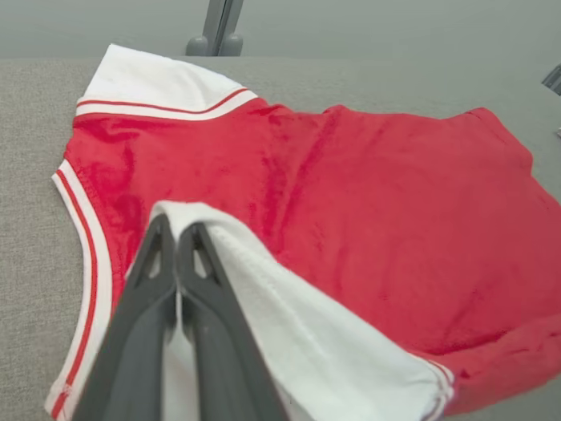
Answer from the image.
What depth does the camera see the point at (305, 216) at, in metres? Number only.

0.288

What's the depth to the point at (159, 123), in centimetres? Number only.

29.7

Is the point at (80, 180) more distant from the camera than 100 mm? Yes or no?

Yes

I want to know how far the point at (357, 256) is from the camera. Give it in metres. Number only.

0.280

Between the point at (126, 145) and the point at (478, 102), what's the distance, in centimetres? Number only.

43.4

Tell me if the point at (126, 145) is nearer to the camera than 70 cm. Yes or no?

Yes

